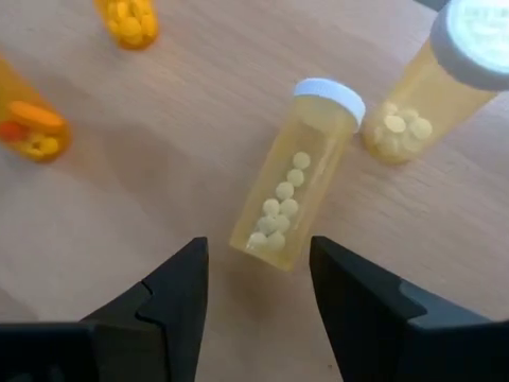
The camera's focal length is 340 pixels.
Which of the yellowish bottle at [269, 237] or the white cap at [497, 37] survives longer if the picture is cropped downward from its top? Answer: the yellowish bottle
With pixel x growing to the right, is the x of the yellow bottle at [130, 16] minus the x of the yellowish bottle at [269, 237] positive or negative? Answer: negative
Would you be wrong to say the yellow bottle at [130, 16] is in neither the centre nor the right of the picture? Answer: no
If someone said the yellow bottle at [130, 16] is farther from the camera than the white cap at [497, 37], would they be right or wrong? Answer: right
Would shifting the gripper to the left, as the camera sees it, shrink its sideways misalignment with the white cap at [497, 37]? Answer: no
Which way should the wrist shift in the image, right or left, to go from hovering above the yellowish bottle at [269, 237] to hovering above the white cap at [497, 37]? Answer: right
